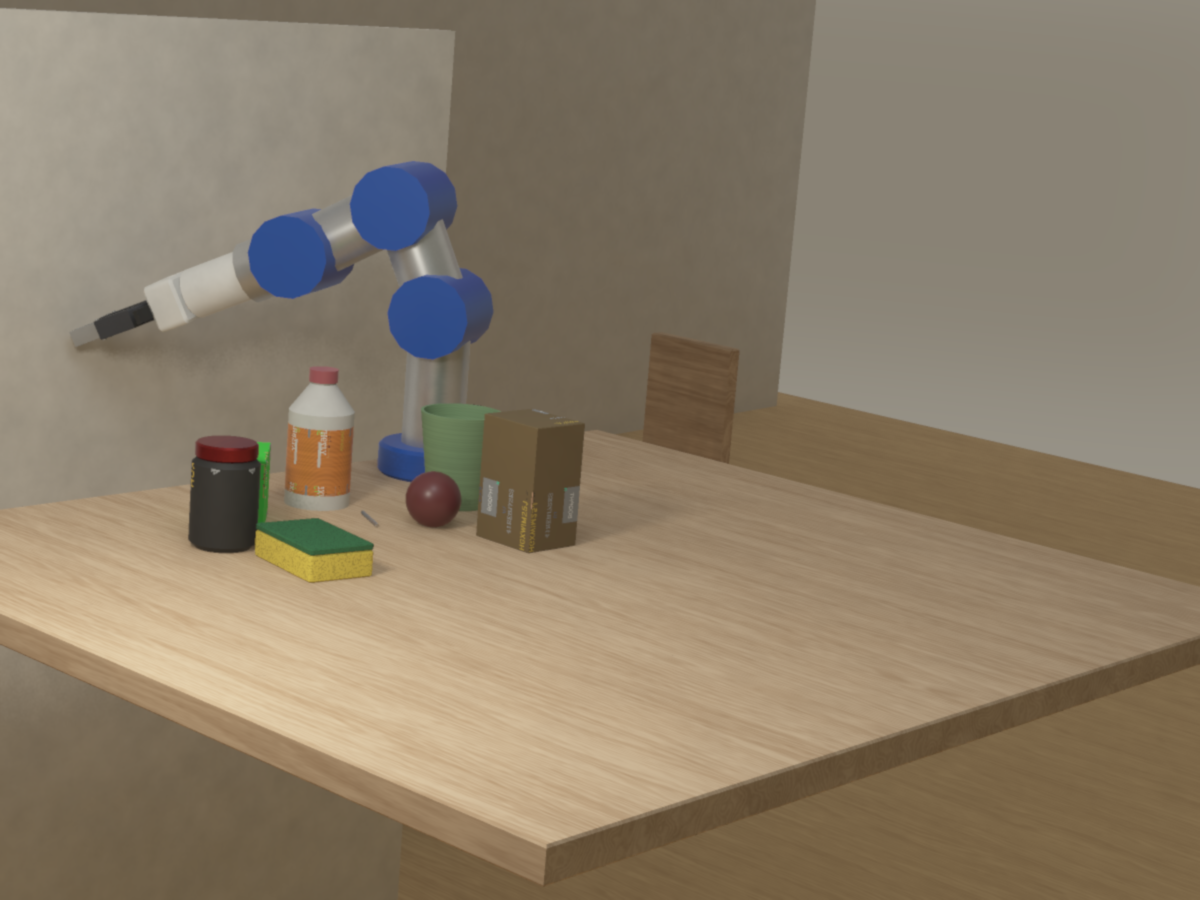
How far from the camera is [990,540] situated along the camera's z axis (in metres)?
2.478

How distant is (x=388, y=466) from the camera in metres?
2.537

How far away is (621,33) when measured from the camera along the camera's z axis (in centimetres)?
645.7

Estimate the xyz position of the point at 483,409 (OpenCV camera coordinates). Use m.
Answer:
(-0.124, -0.043, 2.456)

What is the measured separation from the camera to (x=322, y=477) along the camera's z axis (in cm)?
236.0

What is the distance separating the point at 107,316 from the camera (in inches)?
102.67

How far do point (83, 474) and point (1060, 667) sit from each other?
124.0cm

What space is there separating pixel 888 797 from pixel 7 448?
1.832 m

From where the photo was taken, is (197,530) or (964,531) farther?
(964,531)

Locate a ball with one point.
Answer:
(433, 499)

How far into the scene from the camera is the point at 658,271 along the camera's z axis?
6.809 m

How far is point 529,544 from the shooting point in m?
2.262

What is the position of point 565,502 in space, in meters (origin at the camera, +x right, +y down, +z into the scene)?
(-0.034, 0.052, 2.286)

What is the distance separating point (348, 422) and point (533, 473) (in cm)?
23.2

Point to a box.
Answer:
(530, 480)

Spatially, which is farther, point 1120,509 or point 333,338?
point 1120,509

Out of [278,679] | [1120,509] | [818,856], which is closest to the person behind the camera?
[278,679]

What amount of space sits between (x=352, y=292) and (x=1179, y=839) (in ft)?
5.774

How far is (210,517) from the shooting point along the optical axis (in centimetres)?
216.0
